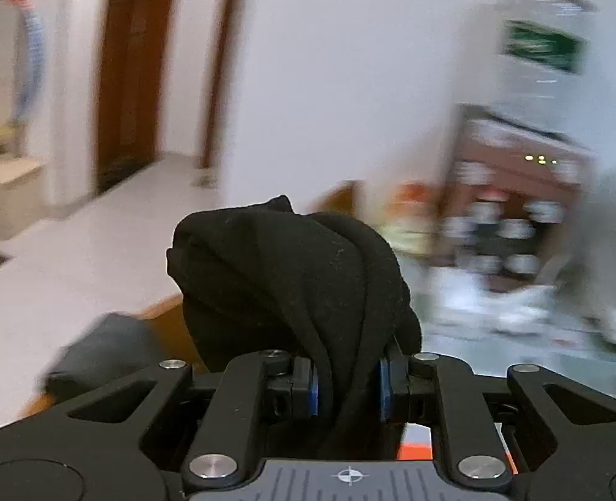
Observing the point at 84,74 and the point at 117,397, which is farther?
the point at 84,74

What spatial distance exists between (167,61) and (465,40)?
2864mm

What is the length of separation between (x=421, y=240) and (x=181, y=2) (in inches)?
115.85

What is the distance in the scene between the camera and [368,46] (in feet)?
3.247

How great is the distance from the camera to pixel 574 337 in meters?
0.823

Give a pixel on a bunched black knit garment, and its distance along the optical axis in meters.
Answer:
(289, 282), 0.126 meters

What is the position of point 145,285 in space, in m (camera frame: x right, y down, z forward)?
(-0.761, 0.168, 2.056)

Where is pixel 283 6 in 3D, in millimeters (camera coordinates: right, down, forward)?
(-69, -580, 989)

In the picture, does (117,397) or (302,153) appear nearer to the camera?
(117,397)

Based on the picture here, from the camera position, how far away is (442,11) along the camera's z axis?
916mm

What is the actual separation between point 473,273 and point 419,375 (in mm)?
886

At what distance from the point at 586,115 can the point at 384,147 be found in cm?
51.8

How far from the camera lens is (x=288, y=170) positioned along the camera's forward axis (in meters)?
1.166

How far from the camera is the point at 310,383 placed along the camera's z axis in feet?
0.350

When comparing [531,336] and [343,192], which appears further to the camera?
[343,192]

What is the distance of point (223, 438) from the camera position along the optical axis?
0.071 metres

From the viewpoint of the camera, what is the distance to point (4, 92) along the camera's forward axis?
2.150m

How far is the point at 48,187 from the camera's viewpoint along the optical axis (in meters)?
2.368
